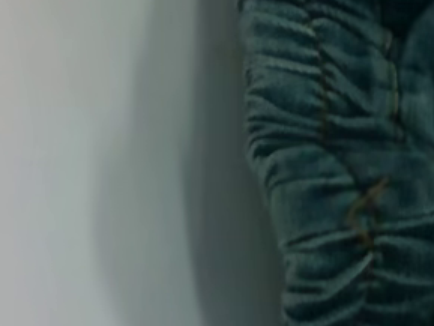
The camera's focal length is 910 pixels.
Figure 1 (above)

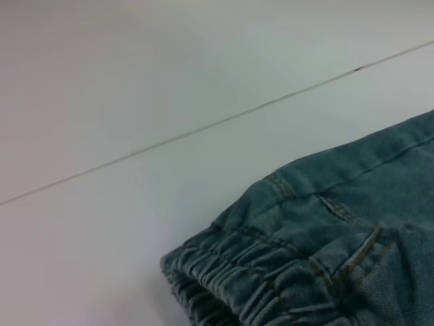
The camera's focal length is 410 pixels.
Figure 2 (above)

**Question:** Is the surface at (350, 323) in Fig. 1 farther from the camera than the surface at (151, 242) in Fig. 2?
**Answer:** nope

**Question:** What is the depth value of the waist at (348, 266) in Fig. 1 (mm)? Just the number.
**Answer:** 182

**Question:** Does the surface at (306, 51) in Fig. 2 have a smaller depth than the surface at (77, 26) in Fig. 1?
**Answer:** nope

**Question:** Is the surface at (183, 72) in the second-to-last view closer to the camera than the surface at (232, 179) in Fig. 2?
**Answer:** yep

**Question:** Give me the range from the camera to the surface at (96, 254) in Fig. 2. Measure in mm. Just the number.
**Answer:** 271

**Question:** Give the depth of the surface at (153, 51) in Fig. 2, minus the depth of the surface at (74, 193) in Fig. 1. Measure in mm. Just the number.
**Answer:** 346

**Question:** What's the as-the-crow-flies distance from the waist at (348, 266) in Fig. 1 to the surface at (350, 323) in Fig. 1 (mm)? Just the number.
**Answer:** 12

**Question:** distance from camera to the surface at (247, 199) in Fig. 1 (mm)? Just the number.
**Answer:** 210

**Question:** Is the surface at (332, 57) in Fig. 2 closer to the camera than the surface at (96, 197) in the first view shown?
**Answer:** nope

